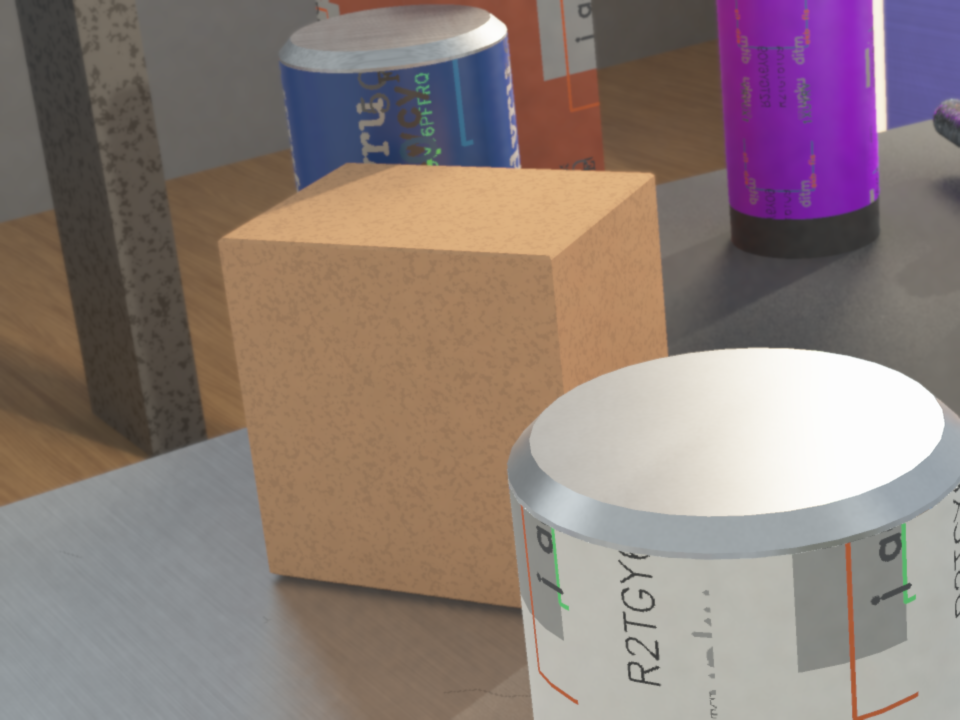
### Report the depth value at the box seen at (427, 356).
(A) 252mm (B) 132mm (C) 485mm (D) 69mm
C

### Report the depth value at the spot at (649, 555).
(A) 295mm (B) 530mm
A

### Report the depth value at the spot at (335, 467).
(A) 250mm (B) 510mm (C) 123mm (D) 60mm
B

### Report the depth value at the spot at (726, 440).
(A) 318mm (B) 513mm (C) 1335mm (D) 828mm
A

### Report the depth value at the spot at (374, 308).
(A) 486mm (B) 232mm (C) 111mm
A

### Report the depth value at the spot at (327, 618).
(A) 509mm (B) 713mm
A

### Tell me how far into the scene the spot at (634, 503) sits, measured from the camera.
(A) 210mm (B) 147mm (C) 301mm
C

